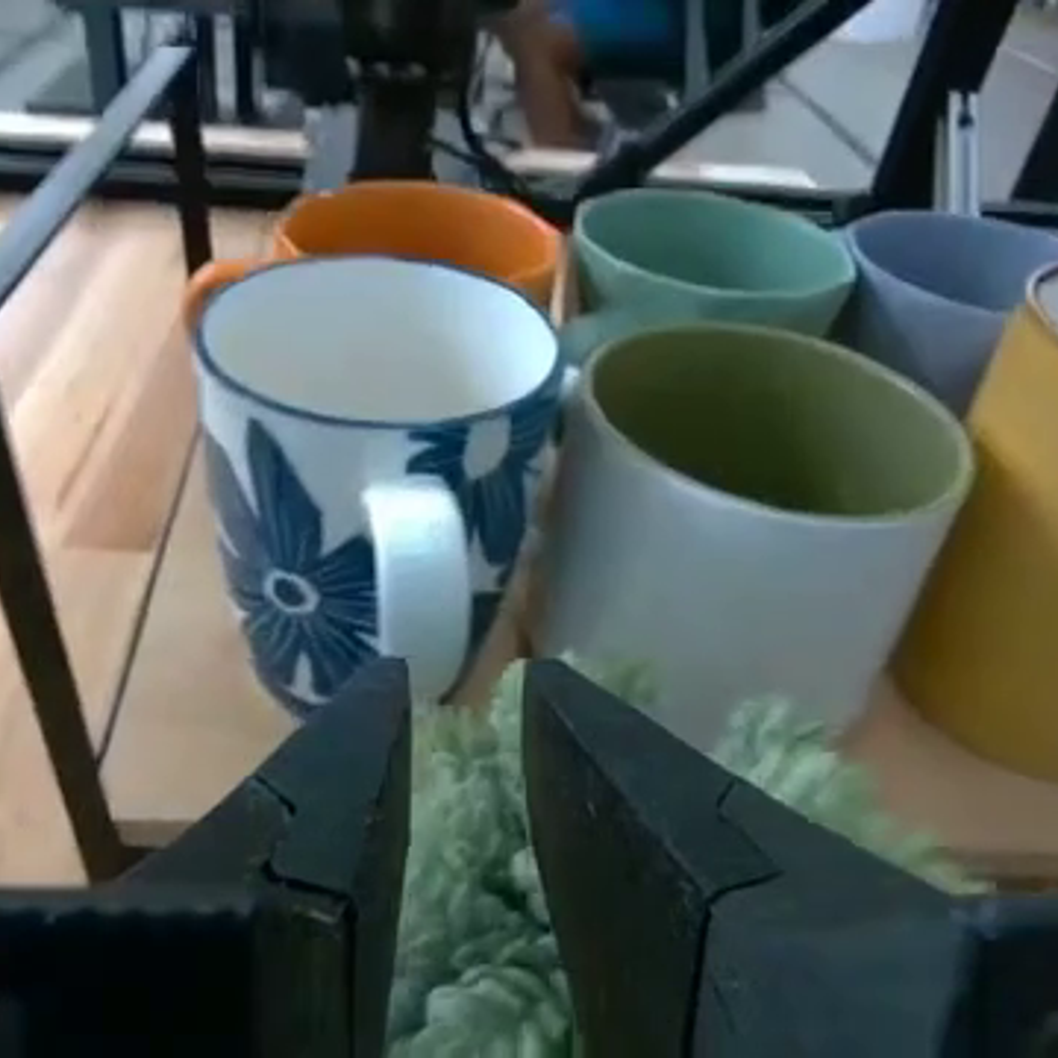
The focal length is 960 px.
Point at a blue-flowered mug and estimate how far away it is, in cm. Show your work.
Pixel: (330, 504)
Endpoints: (211, 499), (546, 457)
Span in pixels = √((546 - 211)² + (499 - 457)²) = 338 px
Real span ≈ 7.7 cm
Depth = focal length · real span / span in pixels = 960 · 7.7 / 338 = 21.9 cm
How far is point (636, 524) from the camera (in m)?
0.223
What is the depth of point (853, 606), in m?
0.209
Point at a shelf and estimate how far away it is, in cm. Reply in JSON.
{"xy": [4, 504], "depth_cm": 17.3}
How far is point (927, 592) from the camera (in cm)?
26.6
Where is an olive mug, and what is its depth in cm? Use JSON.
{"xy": [753, 530], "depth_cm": 20.7}
